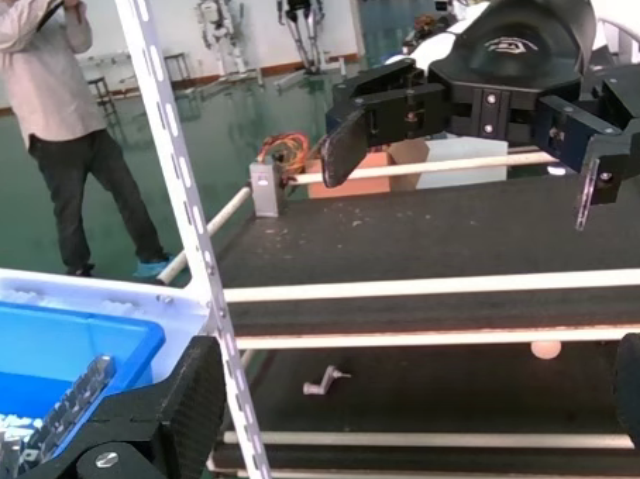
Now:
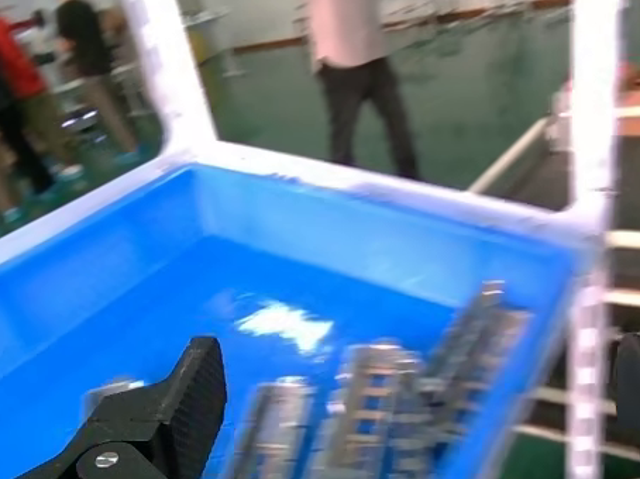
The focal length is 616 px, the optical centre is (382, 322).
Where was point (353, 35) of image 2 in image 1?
[61, 109]
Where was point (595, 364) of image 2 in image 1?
[244, 407]
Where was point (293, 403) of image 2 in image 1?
out of view
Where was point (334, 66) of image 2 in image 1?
[46, 141]
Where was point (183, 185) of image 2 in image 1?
out of view
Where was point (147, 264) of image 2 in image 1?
out of view
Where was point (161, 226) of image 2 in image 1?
out of view
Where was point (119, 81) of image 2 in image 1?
out of view
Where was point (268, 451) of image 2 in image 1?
out of view
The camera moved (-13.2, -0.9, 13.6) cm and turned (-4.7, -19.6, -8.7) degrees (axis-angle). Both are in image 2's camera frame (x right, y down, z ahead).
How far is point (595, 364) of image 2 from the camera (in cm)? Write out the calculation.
Match in image 1: (244, 407)
Lens distortion: small
Without the rotation = (244, 407) rotated by (4.7, 19.6, 8.7) degrees = (450, 349)
Parallax in x = 450 − 595 = -145 px
Pixels from centre = 450 − 382 = 68 px
Depth = (focal length × move right − pixels from centre × move ahead) / parallax = (616 × (-13.2) − 68 × 13.6) / (-145) = (-8131.2 − 924.8) / (-145) = -9056 / (-145) = 62.5 cm
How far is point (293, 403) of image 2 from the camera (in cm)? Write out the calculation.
Match in image 1: out of view, so can't triangulate
Depth ≈ 38.7 cm
